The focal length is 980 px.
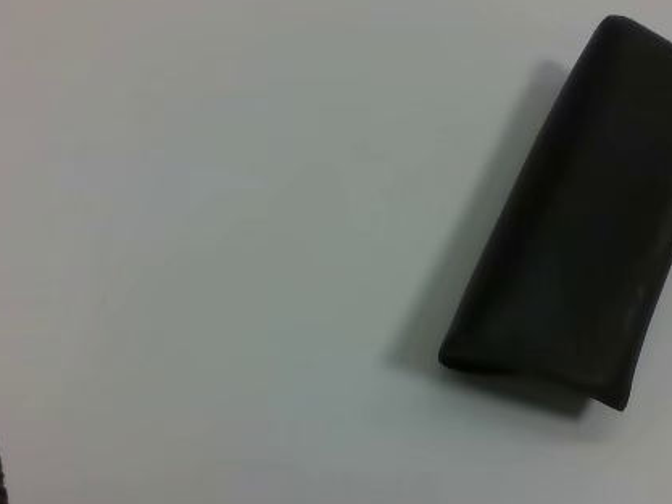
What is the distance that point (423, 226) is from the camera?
42.4 cm

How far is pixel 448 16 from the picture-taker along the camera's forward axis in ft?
1.61

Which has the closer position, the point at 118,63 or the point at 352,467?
the point at 352,467

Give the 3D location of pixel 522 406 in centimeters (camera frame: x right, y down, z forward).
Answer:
(7.2, 5.9, 37.6)

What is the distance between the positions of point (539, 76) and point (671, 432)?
183mm

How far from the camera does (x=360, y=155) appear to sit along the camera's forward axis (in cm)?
44.6

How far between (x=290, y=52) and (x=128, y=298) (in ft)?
0.49

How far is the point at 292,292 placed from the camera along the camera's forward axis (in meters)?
0.41

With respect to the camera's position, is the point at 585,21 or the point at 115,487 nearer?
the point at 115,487

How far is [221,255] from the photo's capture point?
421 mm

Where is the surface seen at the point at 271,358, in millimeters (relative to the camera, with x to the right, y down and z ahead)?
(-26, 43, 394)

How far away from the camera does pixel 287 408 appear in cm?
38.2

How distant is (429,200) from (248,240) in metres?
0.08

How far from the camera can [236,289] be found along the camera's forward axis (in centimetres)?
41.2

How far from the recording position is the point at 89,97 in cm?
47.3

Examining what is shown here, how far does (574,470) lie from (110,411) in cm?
17.8

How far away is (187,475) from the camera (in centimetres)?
37.1

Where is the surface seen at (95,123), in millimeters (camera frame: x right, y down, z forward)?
(-112, -60, 464)

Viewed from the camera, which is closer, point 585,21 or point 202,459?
point 202,459

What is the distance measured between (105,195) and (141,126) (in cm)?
4.1

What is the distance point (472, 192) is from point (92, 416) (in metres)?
0.18
